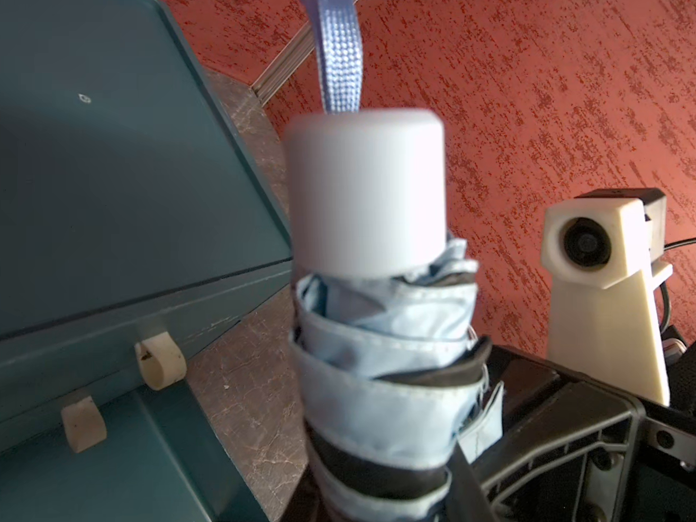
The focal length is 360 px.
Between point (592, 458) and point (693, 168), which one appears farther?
point (693, 168)

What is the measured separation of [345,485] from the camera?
61mm

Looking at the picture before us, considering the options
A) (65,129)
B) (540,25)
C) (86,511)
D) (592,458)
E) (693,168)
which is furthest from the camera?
(540,25)

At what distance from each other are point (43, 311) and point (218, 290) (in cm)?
6.2

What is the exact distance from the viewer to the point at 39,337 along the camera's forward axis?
115 mm

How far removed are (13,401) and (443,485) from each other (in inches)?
6.18

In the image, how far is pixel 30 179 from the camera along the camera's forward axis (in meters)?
0.14

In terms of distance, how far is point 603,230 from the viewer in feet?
0.42

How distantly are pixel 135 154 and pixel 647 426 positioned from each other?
0.24 meters

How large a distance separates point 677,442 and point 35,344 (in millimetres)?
206

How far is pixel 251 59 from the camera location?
811 mm

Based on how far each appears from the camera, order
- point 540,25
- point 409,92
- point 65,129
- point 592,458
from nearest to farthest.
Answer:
point 592,458
point 65,129
point 540,25
point 409,92

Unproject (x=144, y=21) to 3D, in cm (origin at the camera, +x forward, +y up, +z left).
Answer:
(23.6, 14.1, 12.6)

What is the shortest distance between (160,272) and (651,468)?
19.8 cm

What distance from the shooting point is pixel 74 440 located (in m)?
0.20

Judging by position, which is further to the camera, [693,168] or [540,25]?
[540,25]

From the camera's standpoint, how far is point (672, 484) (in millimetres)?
111

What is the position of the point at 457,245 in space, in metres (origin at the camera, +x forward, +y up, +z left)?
(0.060, 0.002, -0.019)

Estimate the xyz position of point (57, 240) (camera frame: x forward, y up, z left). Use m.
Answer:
(0.133, 0.007, 0.098)

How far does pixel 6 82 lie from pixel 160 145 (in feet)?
0.18

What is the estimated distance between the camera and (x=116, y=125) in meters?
0.18

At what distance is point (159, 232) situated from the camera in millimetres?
166

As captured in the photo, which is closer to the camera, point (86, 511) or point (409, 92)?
point (86, 511)
